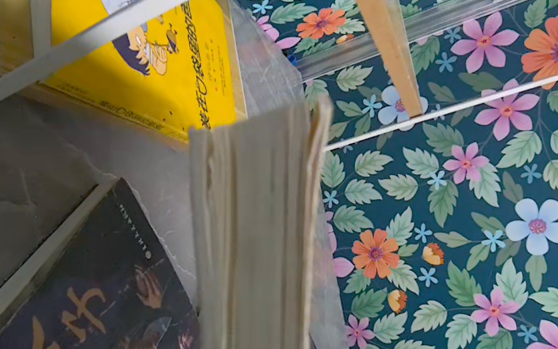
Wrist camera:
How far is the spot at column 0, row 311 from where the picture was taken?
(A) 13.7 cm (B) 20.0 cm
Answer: B
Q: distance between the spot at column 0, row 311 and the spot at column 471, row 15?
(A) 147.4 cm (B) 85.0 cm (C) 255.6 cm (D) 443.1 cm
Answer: B
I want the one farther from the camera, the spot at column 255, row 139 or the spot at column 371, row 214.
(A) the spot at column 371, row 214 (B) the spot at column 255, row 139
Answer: A
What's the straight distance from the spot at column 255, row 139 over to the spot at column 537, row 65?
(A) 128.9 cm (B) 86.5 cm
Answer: B
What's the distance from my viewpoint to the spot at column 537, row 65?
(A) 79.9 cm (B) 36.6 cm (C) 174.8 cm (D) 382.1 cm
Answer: A
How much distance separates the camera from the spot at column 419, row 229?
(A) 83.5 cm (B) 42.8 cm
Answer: A
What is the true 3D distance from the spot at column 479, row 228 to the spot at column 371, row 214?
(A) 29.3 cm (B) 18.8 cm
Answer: B
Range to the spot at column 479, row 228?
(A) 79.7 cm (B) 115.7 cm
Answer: A
